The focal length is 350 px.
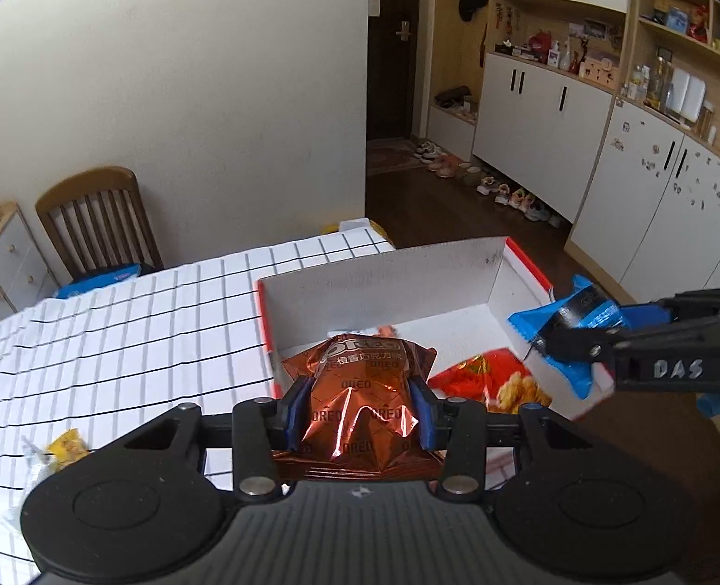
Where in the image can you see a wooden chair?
(95, 219)

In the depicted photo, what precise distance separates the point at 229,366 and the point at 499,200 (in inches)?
84.38

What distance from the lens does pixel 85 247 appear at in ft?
3.033

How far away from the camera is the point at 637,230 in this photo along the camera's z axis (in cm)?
125.0

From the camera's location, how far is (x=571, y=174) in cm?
154.6

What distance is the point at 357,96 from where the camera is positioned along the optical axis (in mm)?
1028

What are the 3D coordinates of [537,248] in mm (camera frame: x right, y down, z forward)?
(1015, -254, 1784)

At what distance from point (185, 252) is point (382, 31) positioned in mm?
2306

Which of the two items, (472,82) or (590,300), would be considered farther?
(472,82)

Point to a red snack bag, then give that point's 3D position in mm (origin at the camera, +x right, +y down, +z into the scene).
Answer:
(495,379), at (120, 76, 283)

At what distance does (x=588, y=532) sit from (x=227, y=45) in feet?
3.691

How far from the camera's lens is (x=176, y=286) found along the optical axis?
450 mm

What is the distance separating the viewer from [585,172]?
57.29 inches

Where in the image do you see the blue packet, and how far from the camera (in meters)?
[565, 326], 0.165 meters

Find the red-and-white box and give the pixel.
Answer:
(387, 282)

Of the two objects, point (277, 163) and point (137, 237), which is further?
point (277, 163)

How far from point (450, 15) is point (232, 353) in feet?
9.650

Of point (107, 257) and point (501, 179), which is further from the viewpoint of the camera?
point (501, 179)

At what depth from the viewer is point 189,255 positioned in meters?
1.164

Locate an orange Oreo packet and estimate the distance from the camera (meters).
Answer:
[361, 400], 0.116 meters

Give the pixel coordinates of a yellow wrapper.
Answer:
(67, 448)

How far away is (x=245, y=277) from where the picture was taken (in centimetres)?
46.3

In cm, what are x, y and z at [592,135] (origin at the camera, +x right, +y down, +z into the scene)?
(117.7, -80.3, 132.6)
